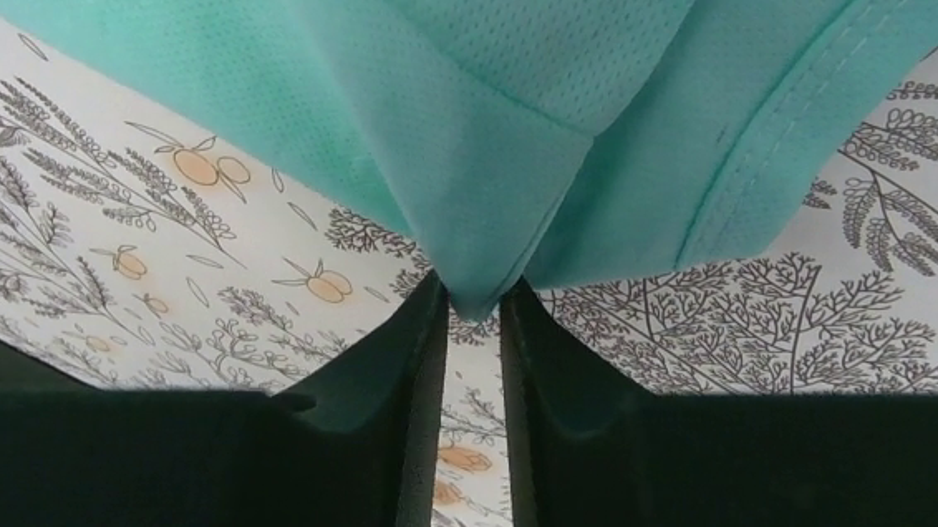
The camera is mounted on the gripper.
The distance separating the teal cloth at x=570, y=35 from the fingertips is 71 millimeters.
